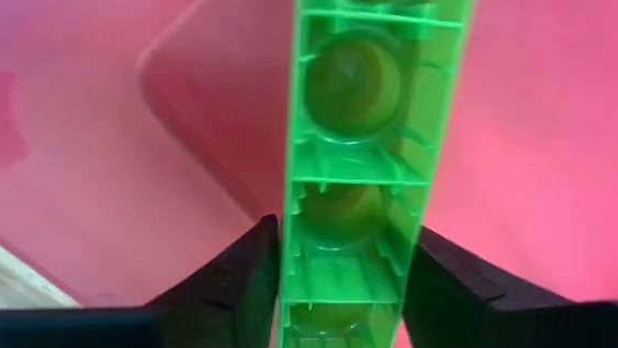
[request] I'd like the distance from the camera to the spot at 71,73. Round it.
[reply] 12 centimetres
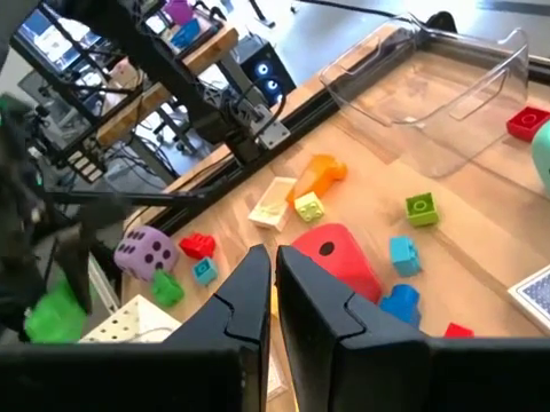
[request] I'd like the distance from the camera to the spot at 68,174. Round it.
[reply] 171 centimetres
